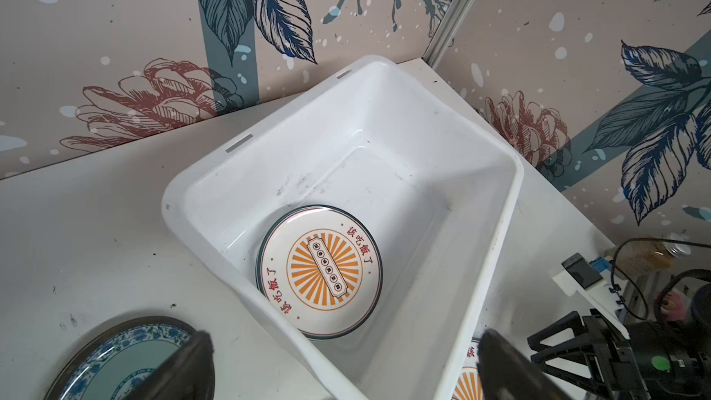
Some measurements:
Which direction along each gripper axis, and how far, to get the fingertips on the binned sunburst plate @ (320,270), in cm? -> left by 3.0 cm, then down by 19.1 cm, then forward by 24.2 cm
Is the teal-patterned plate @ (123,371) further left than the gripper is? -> yes
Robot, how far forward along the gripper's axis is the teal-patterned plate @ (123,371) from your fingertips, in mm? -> 123 mm
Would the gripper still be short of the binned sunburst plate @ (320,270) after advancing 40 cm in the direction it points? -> no
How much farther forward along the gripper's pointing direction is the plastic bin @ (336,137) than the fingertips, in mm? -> 444 mm
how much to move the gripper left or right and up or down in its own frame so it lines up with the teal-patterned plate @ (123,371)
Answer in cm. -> left by 23.6 cm, then down by 21.3 cm
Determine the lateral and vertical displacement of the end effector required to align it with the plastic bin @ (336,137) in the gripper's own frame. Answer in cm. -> left by 0.9 cm, then down by 7.0 cm
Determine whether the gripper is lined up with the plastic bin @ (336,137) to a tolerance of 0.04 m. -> no
